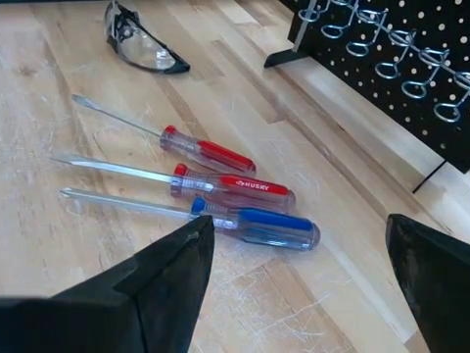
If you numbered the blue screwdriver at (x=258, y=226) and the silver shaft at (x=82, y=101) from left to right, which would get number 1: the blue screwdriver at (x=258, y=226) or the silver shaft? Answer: The silver shaft
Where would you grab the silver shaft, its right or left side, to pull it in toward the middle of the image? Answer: Right
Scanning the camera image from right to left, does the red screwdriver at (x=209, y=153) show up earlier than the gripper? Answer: No
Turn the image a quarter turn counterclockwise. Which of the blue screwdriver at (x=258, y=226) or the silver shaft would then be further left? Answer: The silver shaft
